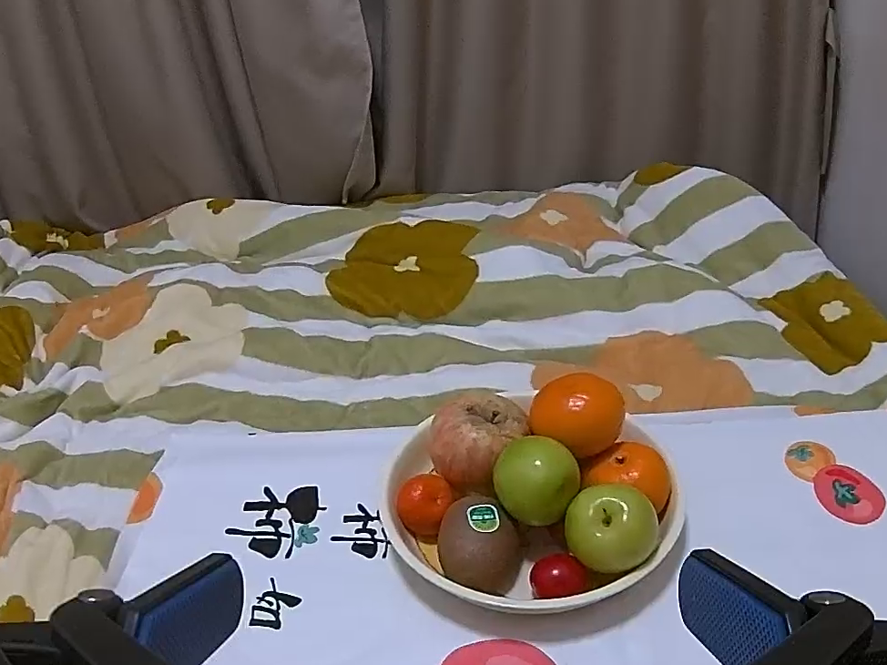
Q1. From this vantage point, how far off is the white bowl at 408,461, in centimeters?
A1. About 46.4 cm

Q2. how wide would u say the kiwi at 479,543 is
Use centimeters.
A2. About 5.0 cm

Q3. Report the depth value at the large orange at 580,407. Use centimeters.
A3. About 41.8 cm

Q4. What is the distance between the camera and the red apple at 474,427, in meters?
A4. About 0.426 m

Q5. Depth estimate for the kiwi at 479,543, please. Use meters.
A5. About 0.385 m

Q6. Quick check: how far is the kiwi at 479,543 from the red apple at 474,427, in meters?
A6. About 0.077 m

